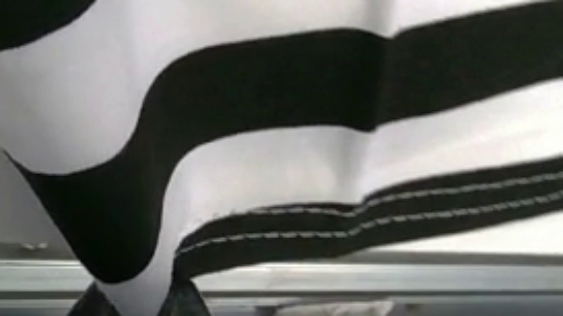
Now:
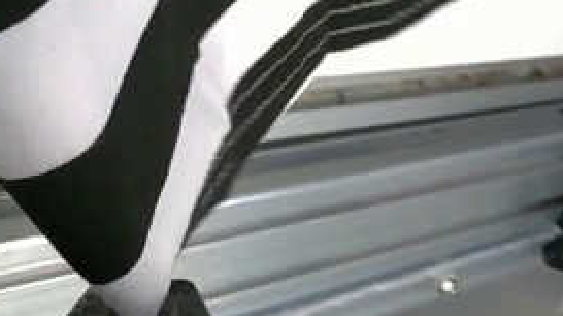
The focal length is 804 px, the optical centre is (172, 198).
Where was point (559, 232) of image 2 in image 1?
out of view
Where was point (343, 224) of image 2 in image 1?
out of view
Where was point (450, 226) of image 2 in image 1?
out of view
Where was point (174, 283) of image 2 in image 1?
on the gripper
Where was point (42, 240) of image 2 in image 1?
out of view
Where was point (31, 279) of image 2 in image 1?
out of view
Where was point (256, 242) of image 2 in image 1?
out of view
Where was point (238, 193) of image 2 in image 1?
out of view
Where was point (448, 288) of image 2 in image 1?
out of view
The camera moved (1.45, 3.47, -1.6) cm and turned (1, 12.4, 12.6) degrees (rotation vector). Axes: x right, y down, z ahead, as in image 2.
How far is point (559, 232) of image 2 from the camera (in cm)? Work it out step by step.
Match in image 1: out of view, so can't triangulate
Depth by eye ≈ 40.0 cm
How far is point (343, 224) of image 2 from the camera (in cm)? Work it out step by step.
Match in image 1: out of view, so can't triangulate
Depth by eye ≈ 29.3 cm
